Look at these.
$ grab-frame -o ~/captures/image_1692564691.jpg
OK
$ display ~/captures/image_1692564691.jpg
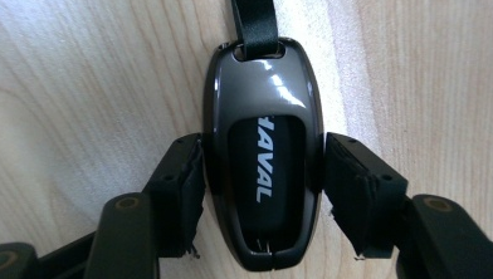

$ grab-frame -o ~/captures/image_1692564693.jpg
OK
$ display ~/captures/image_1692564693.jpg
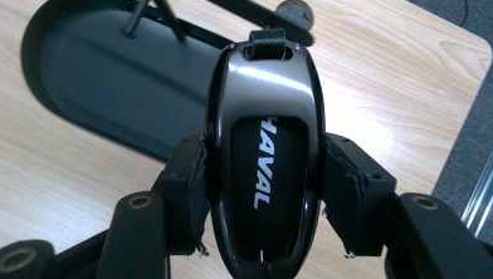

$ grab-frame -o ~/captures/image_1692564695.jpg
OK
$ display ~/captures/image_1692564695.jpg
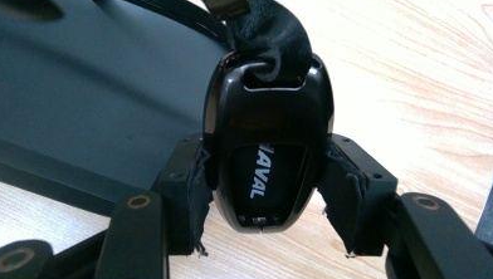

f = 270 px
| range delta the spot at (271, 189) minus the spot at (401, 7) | -0.136 meters |
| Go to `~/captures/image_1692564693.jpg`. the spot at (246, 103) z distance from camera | 0.088 meters |
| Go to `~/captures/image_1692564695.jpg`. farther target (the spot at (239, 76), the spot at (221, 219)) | the spot at (221, 219) |
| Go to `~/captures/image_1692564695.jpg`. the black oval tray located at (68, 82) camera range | 0.198 meters |
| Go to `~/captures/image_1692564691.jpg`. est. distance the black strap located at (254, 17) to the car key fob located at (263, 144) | 0.036 meters |
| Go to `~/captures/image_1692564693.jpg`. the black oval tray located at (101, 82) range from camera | 0.322 meters |
